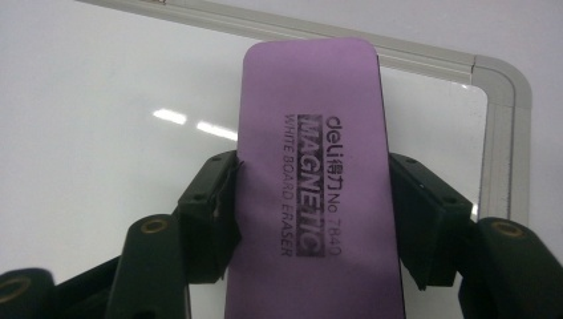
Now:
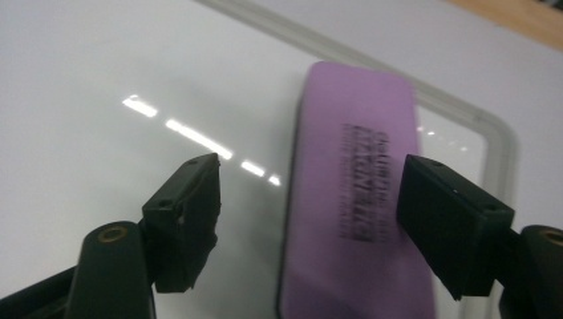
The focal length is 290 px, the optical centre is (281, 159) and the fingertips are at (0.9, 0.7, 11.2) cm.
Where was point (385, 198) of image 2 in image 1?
[337, 200]
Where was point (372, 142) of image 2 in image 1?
[322, 132]
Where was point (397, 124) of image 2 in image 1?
[356, 103]
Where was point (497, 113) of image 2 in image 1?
[503, 56]
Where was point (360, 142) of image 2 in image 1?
[306, 135]
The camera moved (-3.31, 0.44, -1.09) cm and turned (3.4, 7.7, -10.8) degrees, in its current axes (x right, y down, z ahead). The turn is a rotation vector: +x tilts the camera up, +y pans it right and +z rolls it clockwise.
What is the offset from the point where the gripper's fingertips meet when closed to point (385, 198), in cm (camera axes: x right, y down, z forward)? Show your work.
In image 1: (337, 200)
Lens distortion: small
With the camera's turn undone = (337, 200) rotated by (-3.4, -7.7, 10.8) degrees = (288, 223)
Parallax in x = 288 - 385 = -97 px
Pixels from centre = 288 - 281 = 7 px
Depth = (focal length * move right - pixels from centre * move ahead) / parallax = (290 * (-3.31) - 7 * (-1.09)) / (-97) = (-959.9 - (-7.63)) / (-97) = -952.27 / (-97) = 9.8 cm
Right of the camera = (x - centre x) * depth / focal length = (385 - 281) * 9.8 / 290 = 3.5 cm
Down from the camera = (y - centre y) * depth / focal length = (198 - 159) * 9.8 / 290 = 1.3 cm
From the fingertips = (right, down, depth) - fingertips = (3.5, 1.3, 9.8) - (0.9, 0.7, 11.2) = (2.6, 0.6, -1.4) cm
Would closing now pinch that exact spot? maybe
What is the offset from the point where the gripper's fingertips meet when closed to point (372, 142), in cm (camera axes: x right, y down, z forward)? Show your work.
In image 1: (322, 132)
Lens distortion: small
With the camera's turn undone = (322, 132) rotated by (-3.4, -7.7, 10.8) degrees = (286, 154)
Parallax in x = 286 - 372 = -86 px
Pixels from centre = 286 - 281 = 5 px
Depth = (focal length * move right - pixels from centre * move ahead) / parallax = (290 * (-3.31) - 5 * (-1.09)) / (-86) = (-959.9 - (-5.45)) / (-86) = -954.45 / (-86) = 11.1 cm
Right of the camera = (x - centre x) * depth / focal length = (372 - 281) * 11.1 / 290 = 3.5 cm
Down from the camera = (y - centre y) * depth / focal length = (142 - 159) * 11.1 / 290 = -0.7 cm
From the fingertips = (right, down, depth) - fingertips = (3.5, -0.7, 11.1) - (0.9, 0.7, 11.2) = (2.6, -1.4, -0.1) cm
Would closing now pinch that exact spot? maybe
